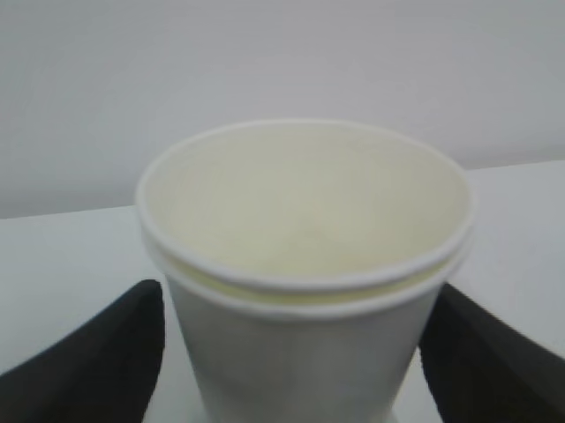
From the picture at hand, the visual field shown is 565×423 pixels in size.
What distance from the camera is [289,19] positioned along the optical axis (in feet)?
0.701

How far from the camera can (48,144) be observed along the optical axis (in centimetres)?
22.1

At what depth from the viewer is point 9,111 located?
20.8cm

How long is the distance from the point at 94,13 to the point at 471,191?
0.210 m

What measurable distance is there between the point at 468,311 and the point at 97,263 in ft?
0.493

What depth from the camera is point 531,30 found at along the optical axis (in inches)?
9.73

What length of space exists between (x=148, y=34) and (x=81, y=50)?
1.22 inches

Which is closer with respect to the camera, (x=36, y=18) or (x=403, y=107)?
(x=36, y=18)

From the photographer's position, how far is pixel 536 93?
0.272m

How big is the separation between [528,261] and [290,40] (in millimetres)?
152

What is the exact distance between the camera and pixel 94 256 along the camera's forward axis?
188 mm

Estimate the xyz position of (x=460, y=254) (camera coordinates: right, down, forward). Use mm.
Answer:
(77, 25, 188)

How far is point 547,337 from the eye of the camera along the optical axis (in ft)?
0.504

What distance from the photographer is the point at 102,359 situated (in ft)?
0.247

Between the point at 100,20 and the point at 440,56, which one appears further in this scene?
the point at 440,56

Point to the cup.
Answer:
(305,265)

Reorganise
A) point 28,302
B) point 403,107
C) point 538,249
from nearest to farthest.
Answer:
1. point 28,302
2. point 538,249
3. point 403,107

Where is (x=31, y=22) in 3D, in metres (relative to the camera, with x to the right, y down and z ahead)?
(-0.109, -0.076, 0.190)
